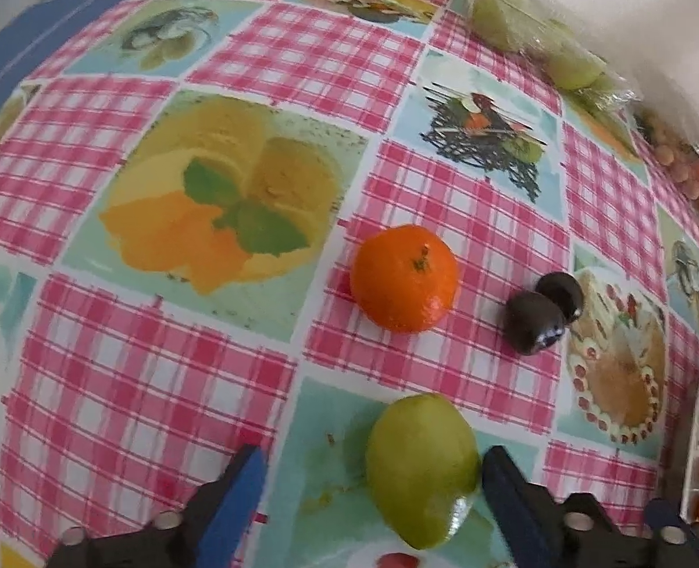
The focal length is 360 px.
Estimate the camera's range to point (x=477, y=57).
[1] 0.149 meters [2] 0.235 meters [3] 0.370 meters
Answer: 2
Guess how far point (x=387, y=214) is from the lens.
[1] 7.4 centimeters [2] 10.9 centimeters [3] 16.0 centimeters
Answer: 3
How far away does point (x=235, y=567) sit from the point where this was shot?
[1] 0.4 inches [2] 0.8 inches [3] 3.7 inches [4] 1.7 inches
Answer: 3
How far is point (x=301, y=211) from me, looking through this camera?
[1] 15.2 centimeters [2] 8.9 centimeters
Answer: 1
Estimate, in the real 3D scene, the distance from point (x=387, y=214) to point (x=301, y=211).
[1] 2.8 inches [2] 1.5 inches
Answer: 2
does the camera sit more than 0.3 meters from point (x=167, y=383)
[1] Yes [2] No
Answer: 2
